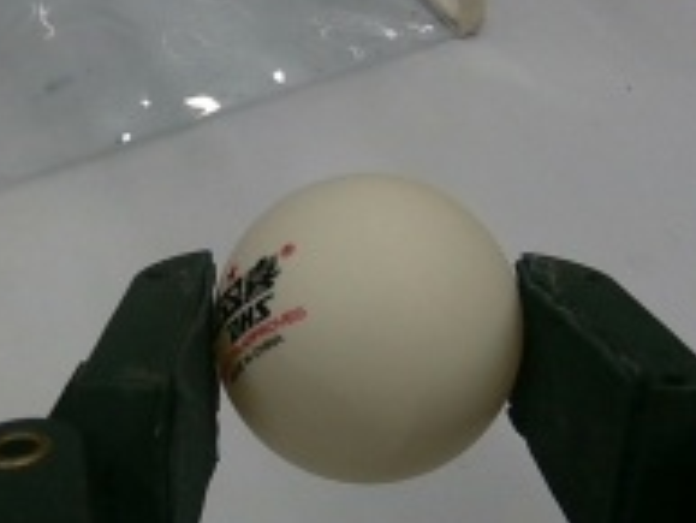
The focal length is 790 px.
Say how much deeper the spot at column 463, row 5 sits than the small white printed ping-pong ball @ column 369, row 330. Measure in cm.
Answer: 23.4 cm
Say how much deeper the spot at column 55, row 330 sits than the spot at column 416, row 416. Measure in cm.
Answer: 14.2 cm
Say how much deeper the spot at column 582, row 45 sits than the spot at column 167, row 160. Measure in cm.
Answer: 6.5 cm
